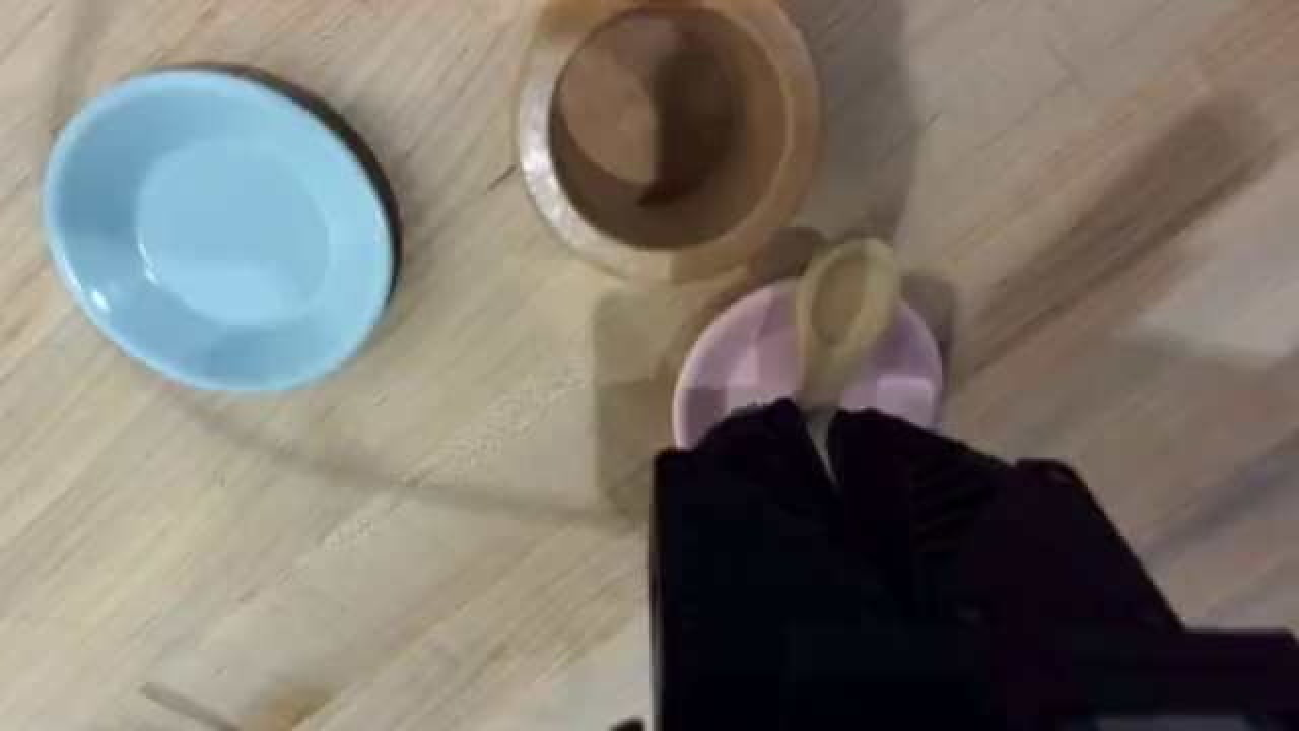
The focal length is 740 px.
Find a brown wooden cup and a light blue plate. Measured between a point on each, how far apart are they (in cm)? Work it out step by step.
Brown wooden cup: at (666, 133), depth ≈ 18.5 cm
Light blue plate: at (216, 224), depth ≈ 18.5 cm
Offset across the image ≈ 11.5 cm
Depth offset = 18.5 - 18.5 = 0.0 cm
Straight-line distance = sqrt(offset across the image^2 + depth offset^2) = sqrt(11.5^2 + 0.0^2) = 11.5 cm
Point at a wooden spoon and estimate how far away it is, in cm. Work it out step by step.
Position in the image: (843, 305)
Edges: (848, 236), (848, 384)
Span in the image = 384 - 236 = 148 px
Actual span ≈ 4.2 cm
Distance from the camera = focal length * actual span / span in the image = 740 * 4.2 / 148 = 21.0 cm
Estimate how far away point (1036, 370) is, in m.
0.229
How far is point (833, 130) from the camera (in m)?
0.194
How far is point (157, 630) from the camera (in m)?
0.235
